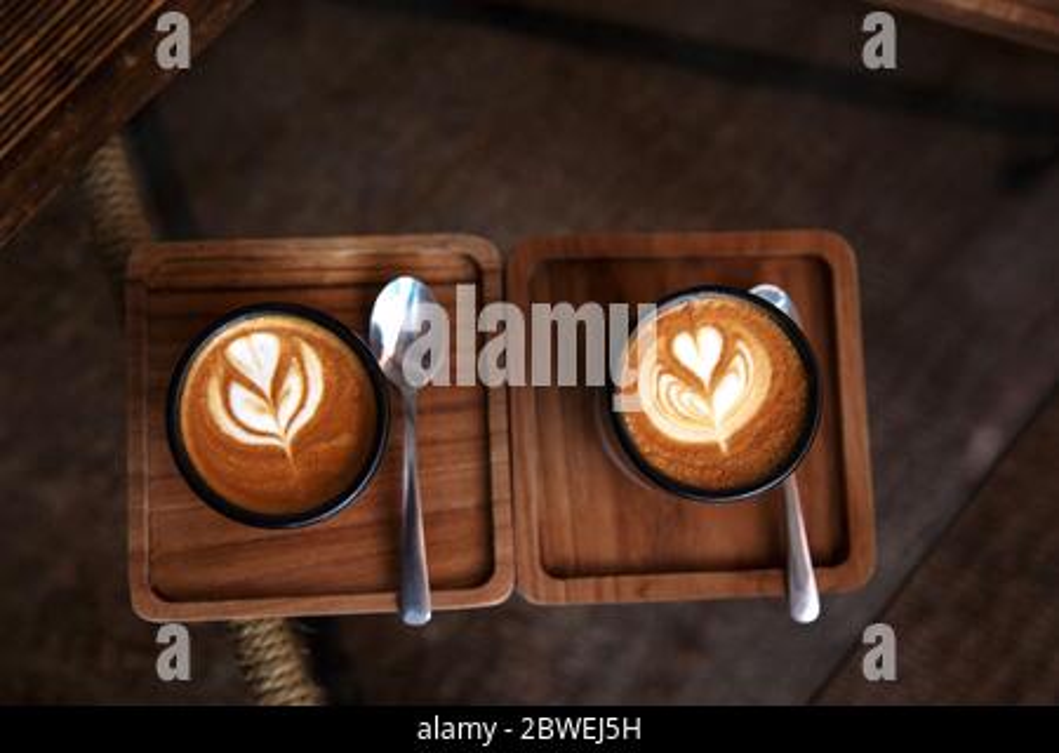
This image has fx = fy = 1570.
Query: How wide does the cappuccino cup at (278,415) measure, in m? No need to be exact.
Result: 0.08 m
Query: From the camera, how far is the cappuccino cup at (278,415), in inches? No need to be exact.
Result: 23 in
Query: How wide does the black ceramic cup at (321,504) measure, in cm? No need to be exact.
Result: 8 cm
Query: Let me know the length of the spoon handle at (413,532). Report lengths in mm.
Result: 89 mm
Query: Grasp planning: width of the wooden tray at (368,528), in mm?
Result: 160 mm
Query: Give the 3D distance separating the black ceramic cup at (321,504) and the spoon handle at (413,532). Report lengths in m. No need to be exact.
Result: 0.04 m
